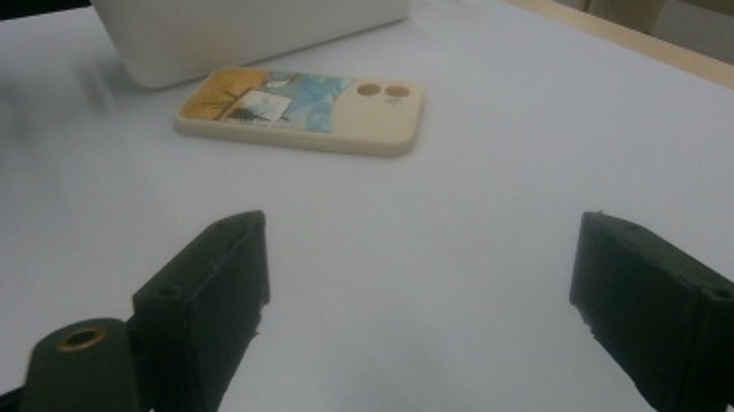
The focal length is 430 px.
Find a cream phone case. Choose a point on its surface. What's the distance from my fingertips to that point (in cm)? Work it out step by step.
Where the fingertips would meet: pixel (416, 232), depth ≈ 11.2 cm
Cream phone case: pixel (260, 105), depth ≈ 30.4 cm
Forward = object depth - fingertip depth = 30.4 - 11.2 = 19.2 cm
Right of the fingertips ≈ -9.4 cm
Down from the fingertips ≈ -7.8 cm
Total distance = √(forward² + right² + down²) = √(19.2² + (-9.4)² + (-7.8)²) = 22.8 cm
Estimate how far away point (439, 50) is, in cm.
38.2
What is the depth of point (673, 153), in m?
0.284
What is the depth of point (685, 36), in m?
1.951
